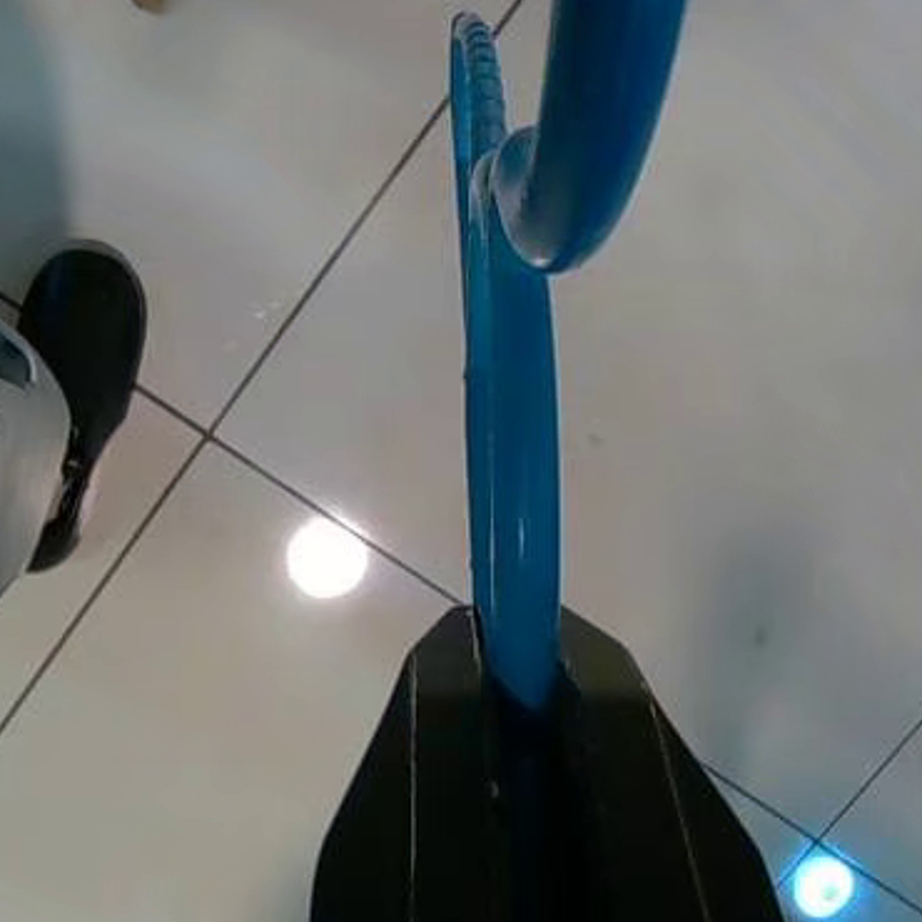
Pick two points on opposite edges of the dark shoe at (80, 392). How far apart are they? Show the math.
Real size ≈ 16.8 cm
Endpoints: (80, 245), (80, 527)
Size in the image = 527 - 245 = 282 px
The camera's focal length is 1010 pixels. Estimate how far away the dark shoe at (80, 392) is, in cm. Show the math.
Depth = focal length × real size / size in the image = 1010 × 16.8 / 282 = 60.2 cm
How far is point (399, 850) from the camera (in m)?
0.069
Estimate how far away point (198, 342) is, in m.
0.609
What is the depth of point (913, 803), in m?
0.800
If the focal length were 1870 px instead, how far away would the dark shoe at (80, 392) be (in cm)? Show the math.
Depth = focal length × real size / size in the image = 1870 × 16.8 / 282 = 111.4 cm
